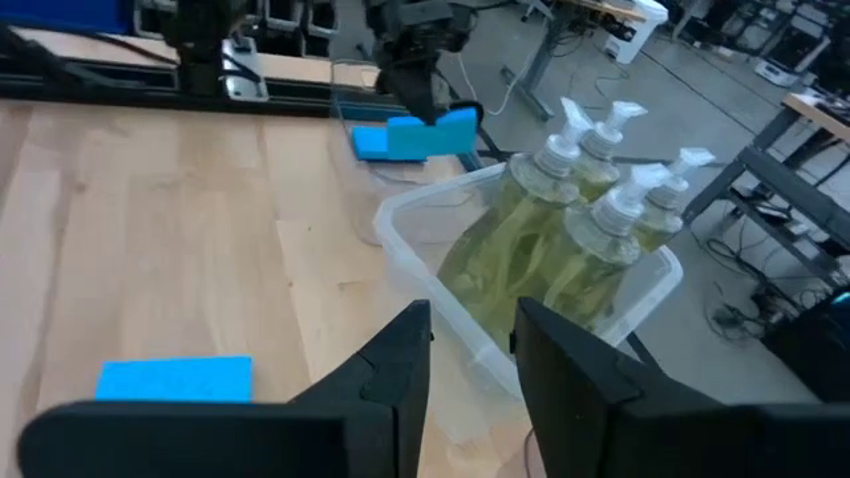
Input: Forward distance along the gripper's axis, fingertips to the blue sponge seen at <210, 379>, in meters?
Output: 0.177 meters.
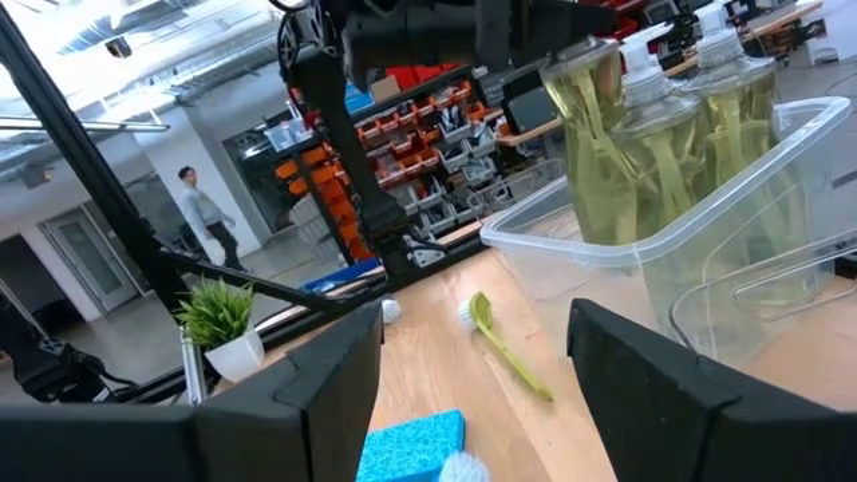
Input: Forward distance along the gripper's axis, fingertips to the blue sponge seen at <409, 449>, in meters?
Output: 0.189 meters.
